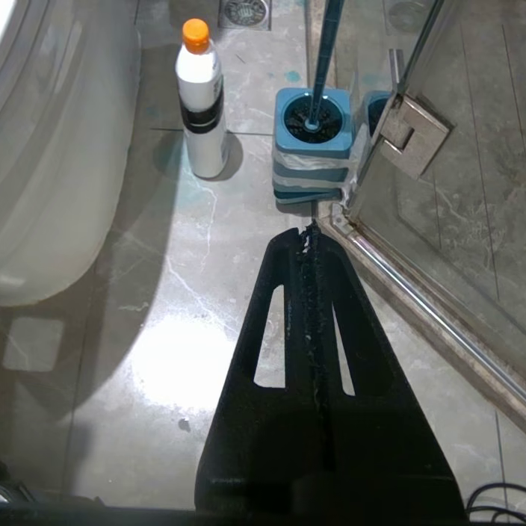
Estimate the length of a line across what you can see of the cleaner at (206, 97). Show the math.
Real span ≈ 5.7 cm
Edges: (180, 101), (223, 95)
Span in pixels = √((223 − 180)² + (101 − 95)²) = 43 px
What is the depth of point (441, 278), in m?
0.620
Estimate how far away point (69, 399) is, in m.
0.664
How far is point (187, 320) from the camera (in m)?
0.704
